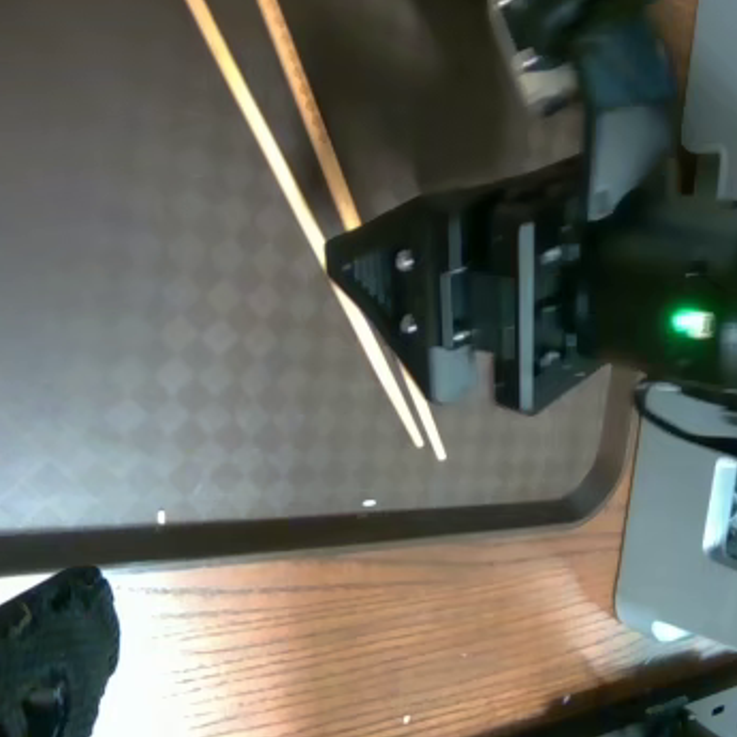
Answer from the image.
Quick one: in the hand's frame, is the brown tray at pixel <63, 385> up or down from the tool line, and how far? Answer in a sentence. In the tool frame, the vertical correction needed to align with the brown tray at pixel <63, 385> is 0.056 m down.
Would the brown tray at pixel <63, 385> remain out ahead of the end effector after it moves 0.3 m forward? No
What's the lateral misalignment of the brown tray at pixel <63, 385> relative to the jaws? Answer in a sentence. Seen from the wrist camera, the brown tray at pixel <63, 385> is offset from the fingertips by 0.142 m left.
